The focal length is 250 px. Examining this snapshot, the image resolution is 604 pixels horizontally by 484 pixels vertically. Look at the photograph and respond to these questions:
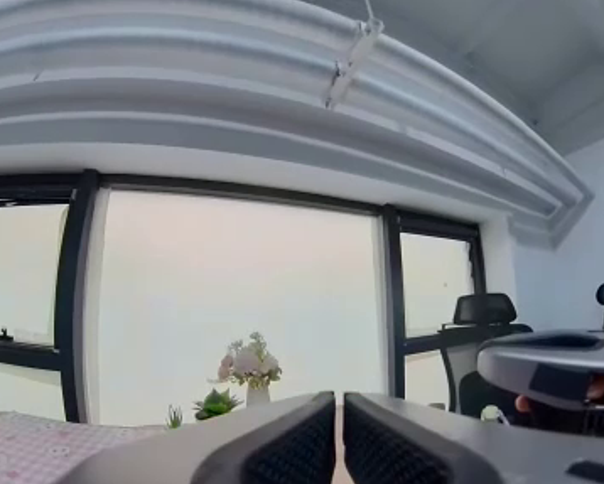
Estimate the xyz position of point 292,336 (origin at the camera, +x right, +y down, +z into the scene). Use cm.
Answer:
(-5.7, 50.1, 130.0)

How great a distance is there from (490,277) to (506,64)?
81.85 inches

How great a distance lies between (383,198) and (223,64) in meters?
1.10

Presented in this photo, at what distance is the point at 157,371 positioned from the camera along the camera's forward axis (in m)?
1.08

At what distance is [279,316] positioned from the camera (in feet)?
4.30

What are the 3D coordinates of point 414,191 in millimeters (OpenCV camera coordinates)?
(642, -304, 1380)

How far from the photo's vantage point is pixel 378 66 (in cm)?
88.0

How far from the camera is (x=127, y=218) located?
1.22 meters

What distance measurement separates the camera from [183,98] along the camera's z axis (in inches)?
41.43

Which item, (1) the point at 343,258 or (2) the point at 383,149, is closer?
(2) the point at 383,149

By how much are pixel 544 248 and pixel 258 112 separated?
104.52 inches

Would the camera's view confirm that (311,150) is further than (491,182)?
No

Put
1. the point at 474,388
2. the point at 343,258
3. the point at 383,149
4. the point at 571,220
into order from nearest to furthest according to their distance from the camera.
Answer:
the point at 474,388
the point at 383,149
the point at 343,258
the point at 571,220

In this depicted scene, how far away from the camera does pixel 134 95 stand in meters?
0.99

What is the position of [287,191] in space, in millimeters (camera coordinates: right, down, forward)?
(-83, -286, 1443)

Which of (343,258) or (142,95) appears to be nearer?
(142,95)

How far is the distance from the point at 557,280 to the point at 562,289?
0.333 ft

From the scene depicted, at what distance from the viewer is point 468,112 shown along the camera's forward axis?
1027mm

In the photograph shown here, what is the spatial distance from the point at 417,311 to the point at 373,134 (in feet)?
3.71

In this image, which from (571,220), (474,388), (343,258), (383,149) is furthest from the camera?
(571,220)

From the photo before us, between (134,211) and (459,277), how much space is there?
7.124 ft

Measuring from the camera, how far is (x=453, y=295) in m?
1.64

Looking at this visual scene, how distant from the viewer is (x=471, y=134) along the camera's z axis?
114.5cm
